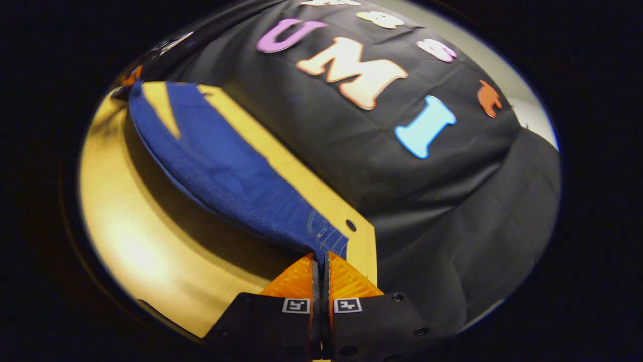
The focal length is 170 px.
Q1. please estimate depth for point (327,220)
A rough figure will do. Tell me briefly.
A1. Along the camera's viewing axis, point (327,220) is 0.44 m out.

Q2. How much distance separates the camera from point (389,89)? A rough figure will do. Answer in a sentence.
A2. From where the picture was taken, point (389,89) is about 0.46 m away.

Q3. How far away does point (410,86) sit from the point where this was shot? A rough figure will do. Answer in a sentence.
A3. From where the picture was taken, point (410,86) is about 0.44 m away.

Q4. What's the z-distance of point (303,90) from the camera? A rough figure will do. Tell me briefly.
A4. Measured from the camera, point (303,90) is 0.49 m away.

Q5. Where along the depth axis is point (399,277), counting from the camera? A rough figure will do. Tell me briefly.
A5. The picture puts point (399,277) at a depth of 0.59 m.

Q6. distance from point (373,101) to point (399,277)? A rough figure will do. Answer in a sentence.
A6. The segment joining point (373,101) and point (399,277) has a length of 0.88 m.

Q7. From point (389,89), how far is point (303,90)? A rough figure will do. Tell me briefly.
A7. Straight-line distance, point (389,89) to point (303,90): 0.32 m.

